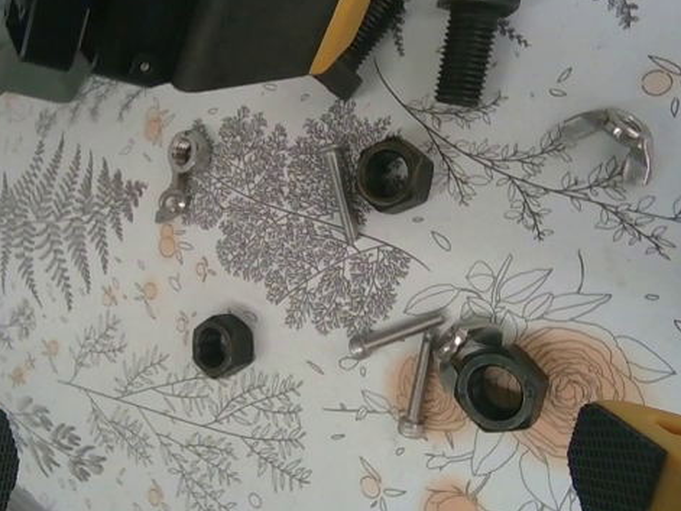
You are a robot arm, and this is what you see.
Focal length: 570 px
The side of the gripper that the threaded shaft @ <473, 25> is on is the right.
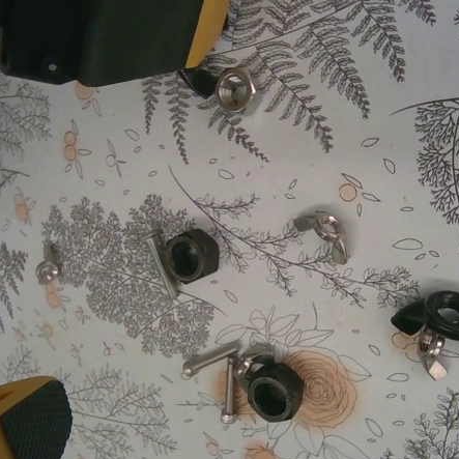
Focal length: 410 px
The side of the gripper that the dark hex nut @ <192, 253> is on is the left.
